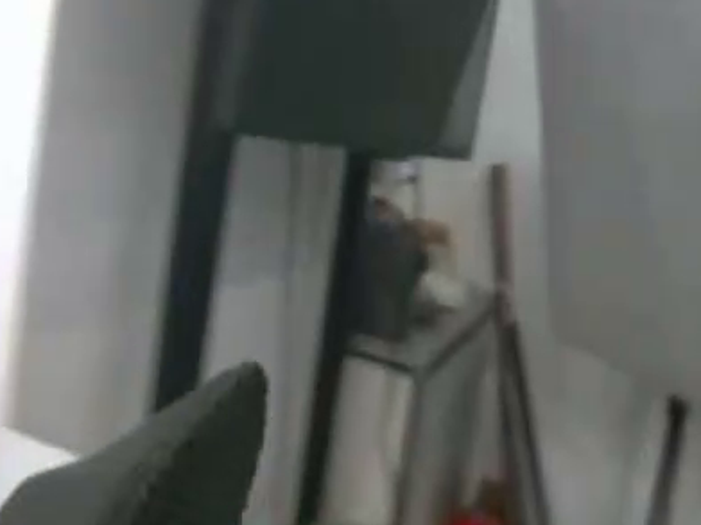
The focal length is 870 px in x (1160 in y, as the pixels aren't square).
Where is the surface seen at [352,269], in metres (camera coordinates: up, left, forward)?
(-0.010, -0.014, 1.524)

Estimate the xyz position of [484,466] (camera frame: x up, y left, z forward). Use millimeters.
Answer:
(-517, -461, 2850)

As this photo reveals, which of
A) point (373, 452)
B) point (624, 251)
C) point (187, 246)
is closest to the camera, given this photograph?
point (187, 246)

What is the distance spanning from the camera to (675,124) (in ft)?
4.849

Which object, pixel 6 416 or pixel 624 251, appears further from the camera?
pixel 624 251

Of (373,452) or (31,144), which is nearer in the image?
(31,144)

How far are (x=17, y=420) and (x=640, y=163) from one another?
1128mm

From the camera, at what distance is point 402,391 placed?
76.35 inches

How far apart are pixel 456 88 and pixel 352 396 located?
2.374 ft

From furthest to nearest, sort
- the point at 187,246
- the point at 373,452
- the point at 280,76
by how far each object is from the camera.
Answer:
1. the point at 373,452
2. the point at 187,246
3. the point at 280,76

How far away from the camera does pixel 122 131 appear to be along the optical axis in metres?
0.973

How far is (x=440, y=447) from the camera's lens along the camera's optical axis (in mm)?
2304

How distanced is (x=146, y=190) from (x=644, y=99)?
931mm

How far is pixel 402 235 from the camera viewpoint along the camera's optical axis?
197.0cm

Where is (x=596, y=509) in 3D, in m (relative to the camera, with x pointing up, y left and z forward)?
(-0.641, -0.846, 2.832)

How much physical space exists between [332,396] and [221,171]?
2.120 ft

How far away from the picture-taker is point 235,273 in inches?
46.19

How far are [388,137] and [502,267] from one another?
176.5 centimetres

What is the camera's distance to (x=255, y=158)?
3.866 feet

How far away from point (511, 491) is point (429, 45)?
1.757 meters

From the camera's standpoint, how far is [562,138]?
5.806 feet

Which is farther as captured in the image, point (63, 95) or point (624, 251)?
point (624, 251)

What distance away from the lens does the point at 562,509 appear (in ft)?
9.542
